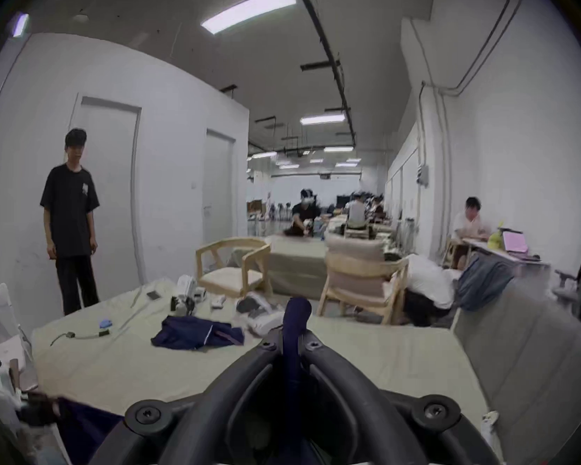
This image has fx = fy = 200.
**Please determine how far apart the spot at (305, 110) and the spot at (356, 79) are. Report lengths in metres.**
3.00 metres

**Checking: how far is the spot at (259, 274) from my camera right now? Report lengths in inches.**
62 inches

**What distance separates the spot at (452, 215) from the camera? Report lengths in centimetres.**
260 centimetres

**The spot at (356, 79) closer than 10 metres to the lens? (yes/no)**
yes

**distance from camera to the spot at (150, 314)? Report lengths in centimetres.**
84 centimetres

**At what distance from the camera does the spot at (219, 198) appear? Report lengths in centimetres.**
330 centimetres

